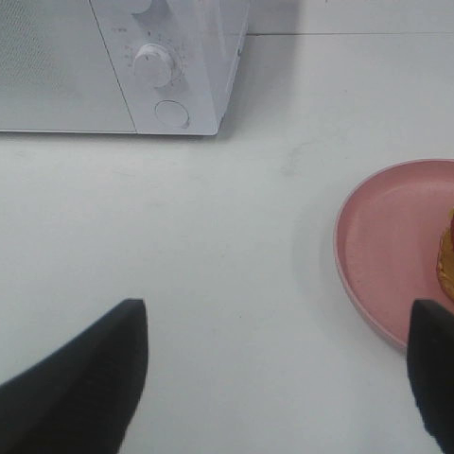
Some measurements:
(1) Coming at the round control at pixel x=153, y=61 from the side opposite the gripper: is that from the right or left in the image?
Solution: left
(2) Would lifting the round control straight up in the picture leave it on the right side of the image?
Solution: no
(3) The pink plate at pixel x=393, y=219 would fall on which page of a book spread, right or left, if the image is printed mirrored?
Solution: left
